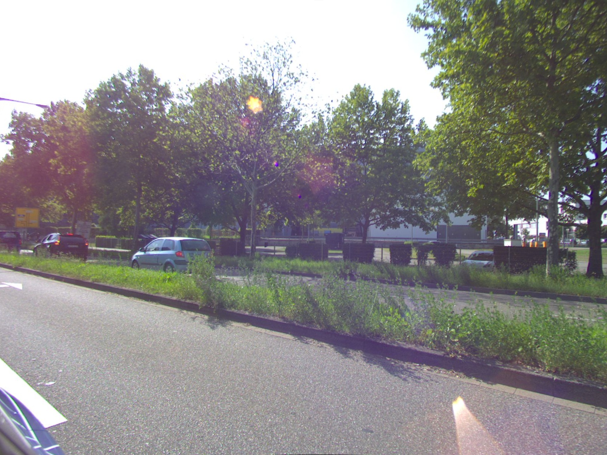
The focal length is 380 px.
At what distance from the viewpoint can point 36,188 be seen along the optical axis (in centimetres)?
3749

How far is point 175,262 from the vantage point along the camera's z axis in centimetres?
1274

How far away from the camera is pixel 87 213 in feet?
153

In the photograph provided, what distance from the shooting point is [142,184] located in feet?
111

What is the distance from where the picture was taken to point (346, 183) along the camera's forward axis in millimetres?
26934

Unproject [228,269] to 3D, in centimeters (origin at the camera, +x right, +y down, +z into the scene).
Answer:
(-164, 89, 846)

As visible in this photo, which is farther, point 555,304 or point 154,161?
point 154,161

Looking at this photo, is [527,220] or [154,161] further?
[527,220]

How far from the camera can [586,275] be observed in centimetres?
1017

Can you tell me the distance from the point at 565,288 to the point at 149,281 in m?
11.0

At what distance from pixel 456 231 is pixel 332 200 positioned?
5783cm

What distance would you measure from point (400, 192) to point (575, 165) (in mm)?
9708

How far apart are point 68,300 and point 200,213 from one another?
26.3 m

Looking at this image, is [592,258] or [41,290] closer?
[41,290]

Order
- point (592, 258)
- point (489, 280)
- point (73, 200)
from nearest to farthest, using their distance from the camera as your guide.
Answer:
point (489, 280) < point (592, 258) < point (73, 200)

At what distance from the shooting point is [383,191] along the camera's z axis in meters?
26.6

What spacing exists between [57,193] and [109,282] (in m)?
41.6

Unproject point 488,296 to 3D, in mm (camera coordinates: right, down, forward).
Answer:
(5164, 1873, 10297)

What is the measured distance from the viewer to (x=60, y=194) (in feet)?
124

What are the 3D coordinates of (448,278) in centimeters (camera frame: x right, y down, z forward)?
(473, 162, 1206)

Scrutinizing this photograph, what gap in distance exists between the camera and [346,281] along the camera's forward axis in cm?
1457

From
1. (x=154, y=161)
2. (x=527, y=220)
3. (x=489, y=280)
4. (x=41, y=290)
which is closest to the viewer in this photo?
(x=41, y=290)

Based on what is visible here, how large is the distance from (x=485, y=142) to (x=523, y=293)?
6021mm
